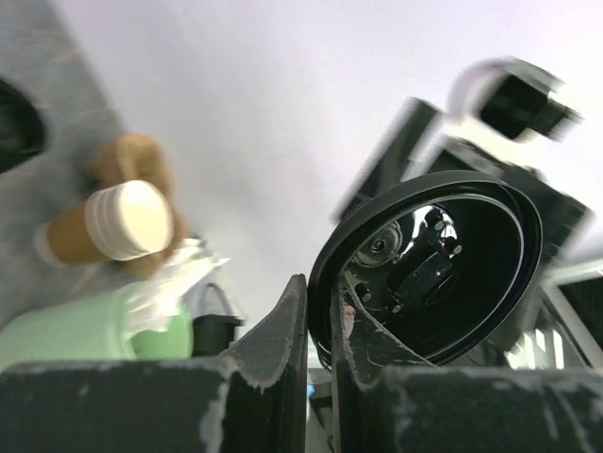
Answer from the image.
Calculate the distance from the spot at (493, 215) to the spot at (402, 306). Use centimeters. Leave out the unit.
5
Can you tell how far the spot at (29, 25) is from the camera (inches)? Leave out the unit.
23
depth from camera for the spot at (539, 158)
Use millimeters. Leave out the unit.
729
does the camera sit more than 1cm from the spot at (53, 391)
Yep
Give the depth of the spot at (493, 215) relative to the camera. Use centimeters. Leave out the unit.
15
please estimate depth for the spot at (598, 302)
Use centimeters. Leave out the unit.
402
